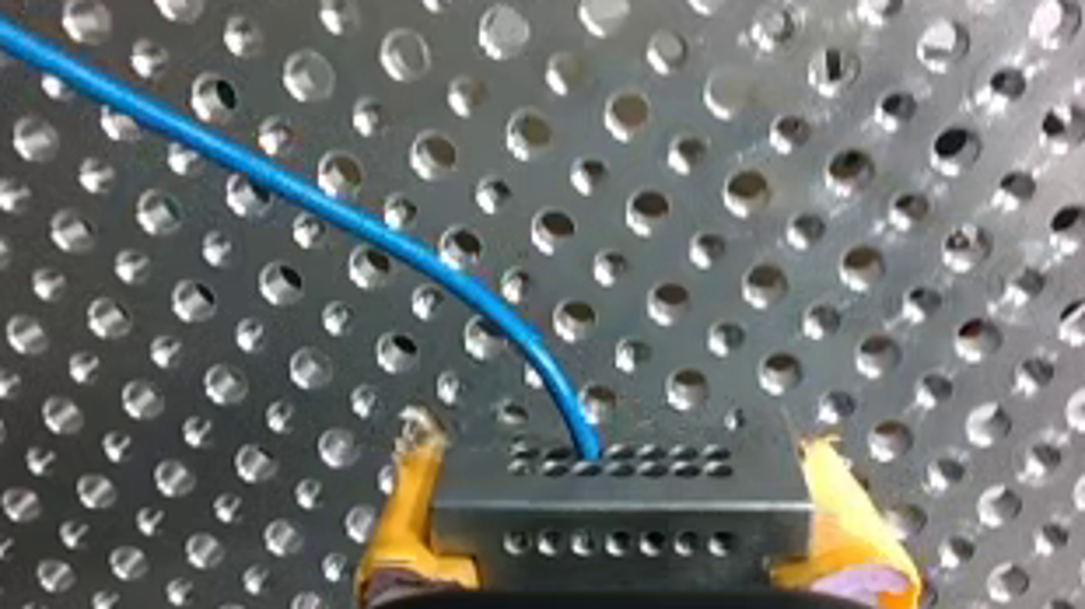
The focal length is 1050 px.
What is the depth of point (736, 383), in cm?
22.5
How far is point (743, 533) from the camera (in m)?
0.120
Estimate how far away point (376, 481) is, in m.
0.241
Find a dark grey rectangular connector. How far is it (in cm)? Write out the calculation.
Location: (677, 512)
Edge pixels: (435, 511), (809, 504)
Span in pixels = √((809 − 435)² + (511 − 504)²) = 374 px
Physical span ≈ 4.3 cm
Depth = focal length × physical span ÷ span in pixels = 1050 × 4.3 ÷ 374 = 12.1 cm
